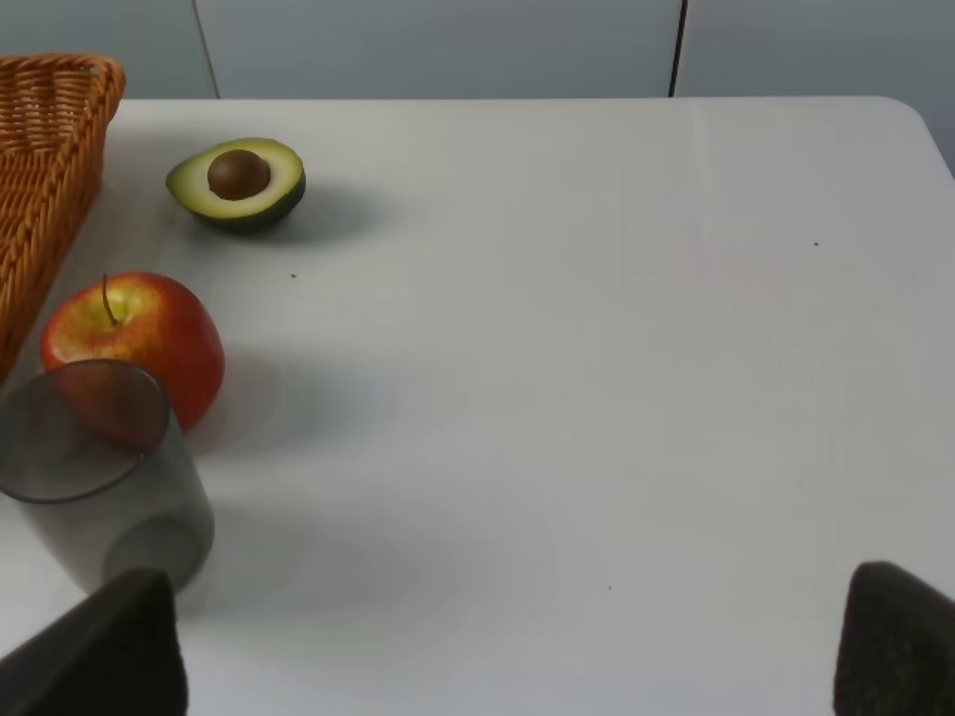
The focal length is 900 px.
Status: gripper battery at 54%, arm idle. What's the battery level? The gripper battery is at 54%.
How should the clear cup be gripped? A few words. Gently, by its sides
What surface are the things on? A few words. A plain white tabletop
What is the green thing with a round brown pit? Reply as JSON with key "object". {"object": "halved avocado"}
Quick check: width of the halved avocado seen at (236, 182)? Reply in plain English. Measured across, the halved avocado seen at (236, 182) comes to 7.3 cm.
